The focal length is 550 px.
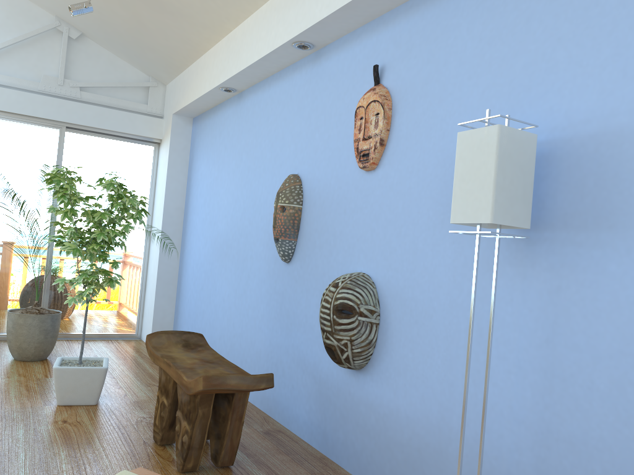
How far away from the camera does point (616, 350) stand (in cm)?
154

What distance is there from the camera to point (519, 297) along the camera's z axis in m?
1.84

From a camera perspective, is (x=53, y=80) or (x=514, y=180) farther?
(x=53, y=80)

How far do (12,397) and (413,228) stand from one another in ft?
8.49

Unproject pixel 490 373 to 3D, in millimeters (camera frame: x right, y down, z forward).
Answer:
(603, 476, 1913)

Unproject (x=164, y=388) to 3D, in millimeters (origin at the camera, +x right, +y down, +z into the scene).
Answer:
(-754, 748, 2712)

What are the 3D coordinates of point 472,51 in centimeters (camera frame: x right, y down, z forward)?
(60, -72, 213)

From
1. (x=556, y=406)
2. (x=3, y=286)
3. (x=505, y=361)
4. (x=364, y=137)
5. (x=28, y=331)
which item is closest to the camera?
(x=556, y=406)

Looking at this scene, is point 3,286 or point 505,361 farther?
point 3,286

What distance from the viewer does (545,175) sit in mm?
1790

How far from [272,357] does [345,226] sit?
106 centimetres

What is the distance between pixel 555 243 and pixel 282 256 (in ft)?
5.96

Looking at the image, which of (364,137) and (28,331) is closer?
(364,137)

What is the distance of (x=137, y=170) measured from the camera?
5.46 meters

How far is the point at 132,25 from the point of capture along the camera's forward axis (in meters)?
4.53

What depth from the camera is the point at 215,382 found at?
2.16 meters

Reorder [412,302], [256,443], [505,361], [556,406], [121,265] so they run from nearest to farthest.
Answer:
[556,406] < [505,361] < [412,302] < [256,443] < [121,265]

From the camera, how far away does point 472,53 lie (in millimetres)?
2126

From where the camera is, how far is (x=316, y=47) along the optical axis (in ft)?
10.5

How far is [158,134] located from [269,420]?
10.8ft

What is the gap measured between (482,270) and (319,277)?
1157 mm

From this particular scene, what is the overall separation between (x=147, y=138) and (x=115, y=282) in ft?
8.25

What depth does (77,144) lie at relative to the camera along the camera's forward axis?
5175 millimetres
